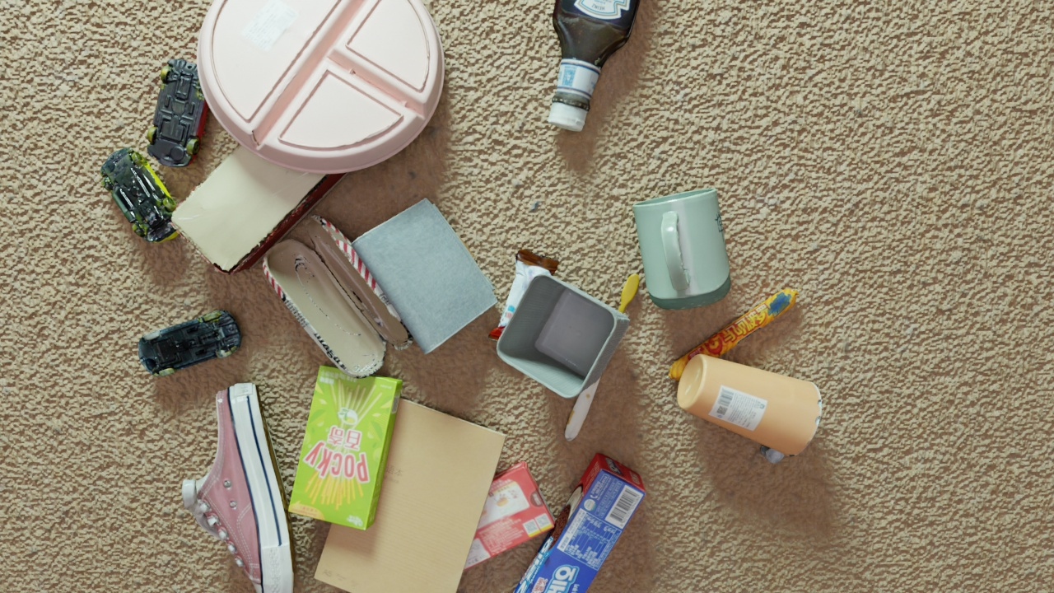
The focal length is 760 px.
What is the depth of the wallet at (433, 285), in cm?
75.4
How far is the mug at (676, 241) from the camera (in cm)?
72.7
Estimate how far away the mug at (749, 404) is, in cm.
75.3
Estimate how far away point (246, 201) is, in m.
0.701
